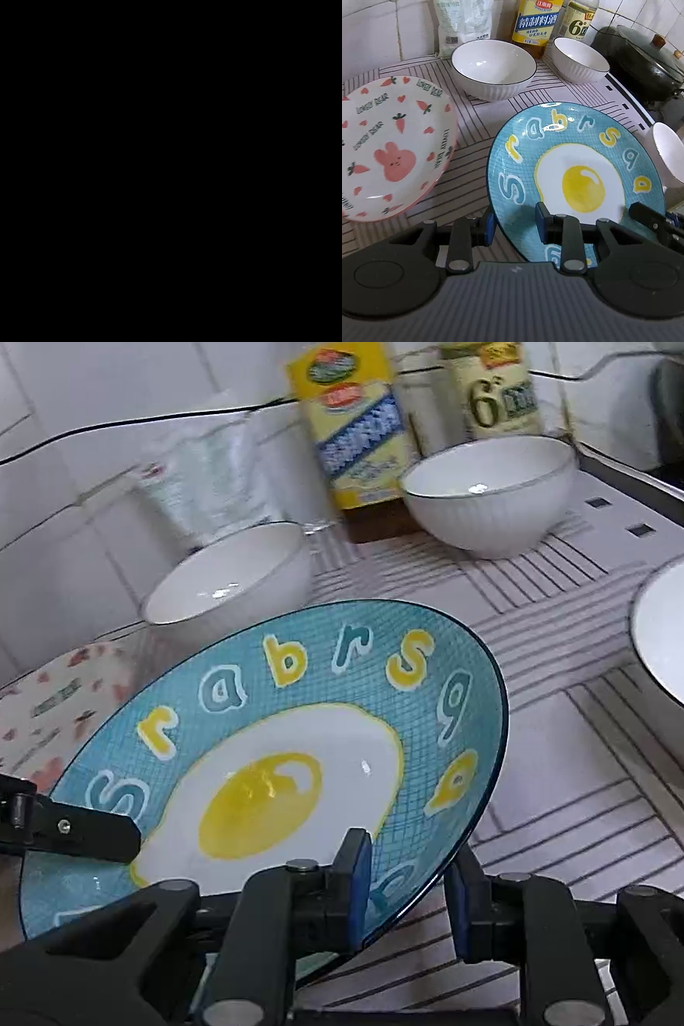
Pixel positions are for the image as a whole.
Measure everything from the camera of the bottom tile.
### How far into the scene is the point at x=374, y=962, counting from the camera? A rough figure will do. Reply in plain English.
It's about 0.19 m away.

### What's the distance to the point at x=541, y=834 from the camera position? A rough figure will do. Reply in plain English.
Roughly 0.21 m.

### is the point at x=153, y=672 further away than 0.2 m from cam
yes

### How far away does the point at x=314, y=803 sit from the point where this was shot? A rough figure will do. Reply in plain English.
It's about 0.20 m away.

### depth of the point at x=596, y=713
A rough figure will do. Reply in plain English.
The camera is 0.24 m from the point at x=596, y=713.

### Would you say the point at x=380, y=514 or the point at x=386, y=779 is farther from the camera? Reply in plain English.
The point at x=380, y=514 is more distant.

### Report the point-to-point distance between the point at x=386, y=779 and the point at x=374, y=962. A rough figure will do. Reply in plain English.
About 0.07 m apart.

